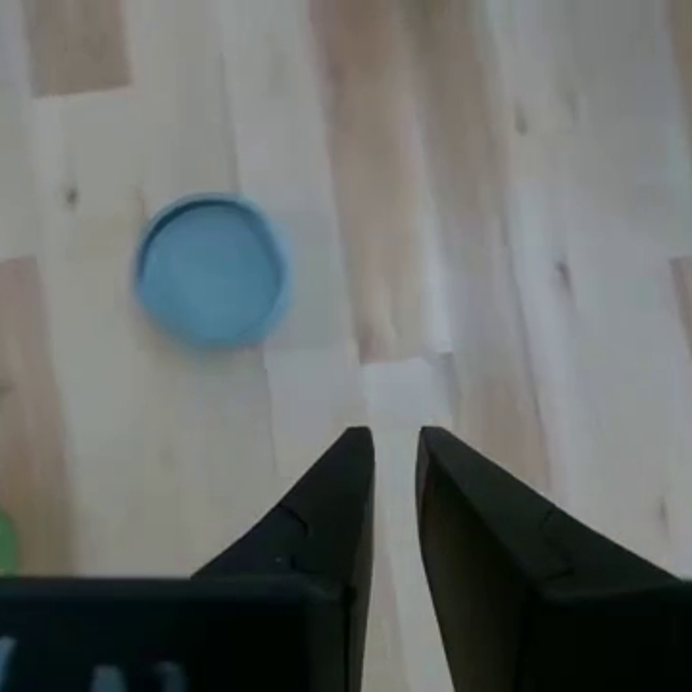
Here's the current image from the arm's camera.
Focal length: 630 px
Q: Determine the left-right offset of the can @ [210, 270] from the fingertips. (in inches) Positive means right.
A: -2.6
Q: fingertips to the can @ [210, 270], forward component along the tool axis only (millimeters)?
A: 164
